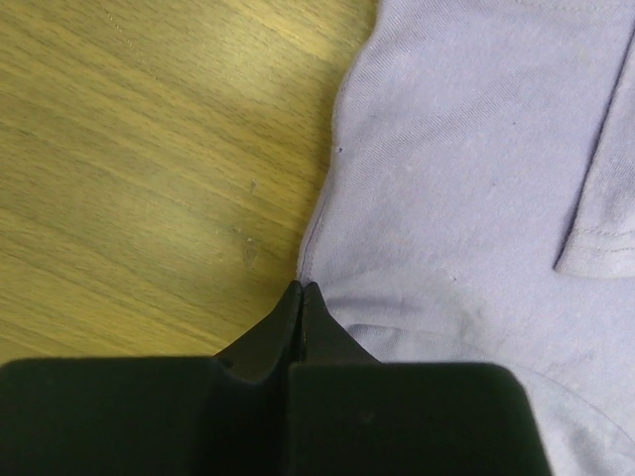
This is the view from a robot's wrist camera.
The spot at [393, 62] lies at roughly 12.6 cm from the camera.
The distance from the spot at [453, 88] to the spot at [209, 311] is 12.2 cm.
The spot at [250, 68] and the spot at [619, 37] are 12.3 cm apart.
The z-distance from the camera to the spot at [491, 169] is 14.1 cm.
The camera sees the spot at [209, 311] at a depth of 15.3 cm.
